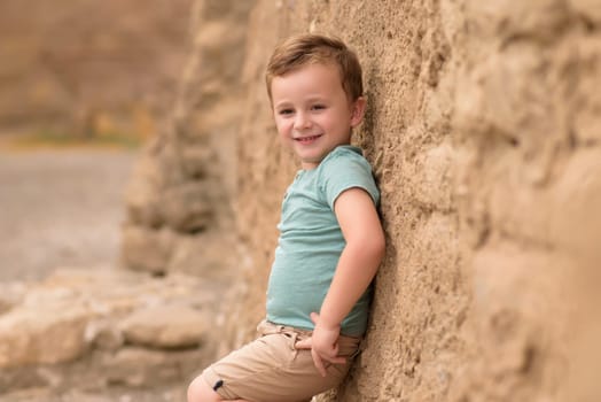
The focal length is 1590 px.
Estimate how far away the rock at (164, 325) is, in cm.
609.5
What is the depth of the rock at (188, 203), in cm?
828.8
